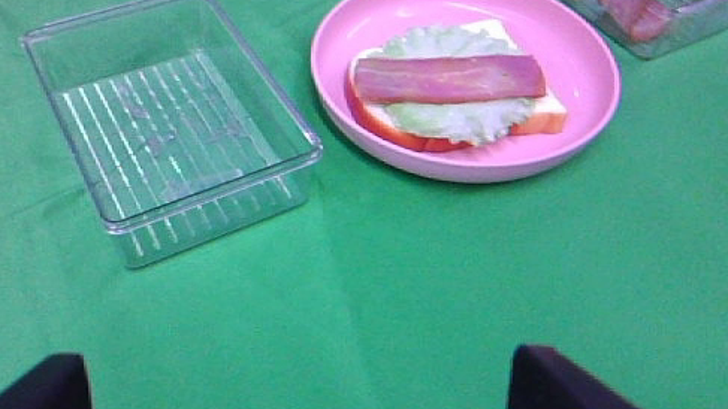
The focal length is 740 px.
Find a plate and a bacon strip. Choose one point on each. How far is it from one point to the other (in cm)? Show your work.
Plate: at (576, 60), depth ≈ 53.9 cm
Bacon strip: at (446, 79), depth ≈ 49.8 cm
Gap across the image ≈ 10.4 cm
Depth gap = 53.9 - 49.8 = 4.1 cm
Straight-line distance = √(gap across the image² + depth gap²) = √(10.4² + 4.1²) = 11.2 cm
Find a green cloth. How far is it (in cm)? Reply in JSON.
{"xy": [301, 375], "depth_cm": 39.3}
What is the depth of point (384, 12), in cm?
57.5
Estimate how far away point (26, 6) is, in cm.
60.0
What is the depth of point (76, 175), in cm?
48.2
